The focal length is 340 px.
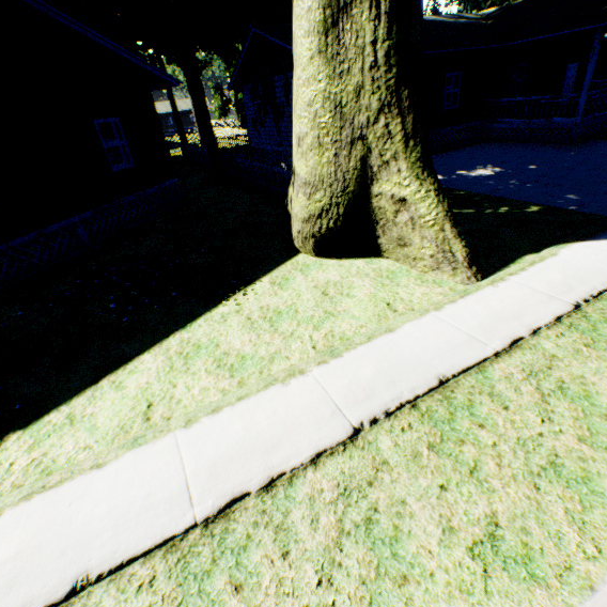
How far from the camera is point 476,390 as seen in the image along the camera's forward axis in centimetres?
400

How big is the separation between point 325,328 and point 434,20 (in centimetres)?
2224

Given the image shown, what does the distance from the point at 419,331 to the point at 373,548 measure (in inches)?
117

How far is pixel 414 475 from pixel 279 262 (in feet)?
18.8

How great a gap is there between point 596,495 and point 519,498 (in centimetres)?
62

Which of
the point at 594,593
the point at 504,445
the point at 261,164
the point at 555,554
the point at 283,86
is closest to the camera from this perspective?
the point at 594,593

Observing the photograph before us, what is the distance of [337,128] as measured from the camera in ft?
21.8

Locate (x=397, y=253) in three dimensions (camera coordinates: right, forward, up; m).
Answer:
(1.99, 7.18, 1.07)

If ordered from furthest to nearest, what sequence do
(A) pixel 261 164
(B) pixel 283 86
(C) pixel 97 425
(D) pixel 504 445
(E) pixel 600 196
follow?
(B) pixel 283 86 > (A) pixel 261 164 > (E) pixel 600 196 > (C) pixel 97 425 > (D) pixel 504 445

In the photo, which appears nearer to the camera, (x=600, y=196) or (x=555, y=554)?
(x=555, y=554)

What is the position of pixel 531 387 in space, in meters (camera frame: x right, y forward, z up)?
(2.63, 3.93, -0.96)

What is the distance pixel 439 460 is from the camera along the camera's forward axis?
336 centimetres

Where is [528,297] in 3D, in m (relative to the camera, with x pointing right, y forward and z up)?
(3.61, 5.42, 0.10)

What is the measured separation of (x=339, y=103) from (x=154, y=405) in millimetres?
6161

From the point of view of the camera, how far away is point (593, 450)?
127 inches

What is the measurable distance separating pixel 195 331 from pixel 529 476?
16.5 feet

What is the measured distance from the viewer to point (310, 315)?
236 inches

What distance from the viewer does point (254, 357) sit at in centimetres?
524

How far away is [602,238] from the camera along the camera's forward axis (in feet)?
22.2

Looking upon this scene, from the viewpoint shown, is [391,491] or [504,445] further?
[504,445]

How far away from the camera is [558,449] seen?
3284 millimetres

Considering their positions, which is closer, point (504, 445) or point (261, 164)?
point (504, 445)

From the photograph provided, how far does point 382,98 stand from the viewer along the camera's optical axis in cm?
615
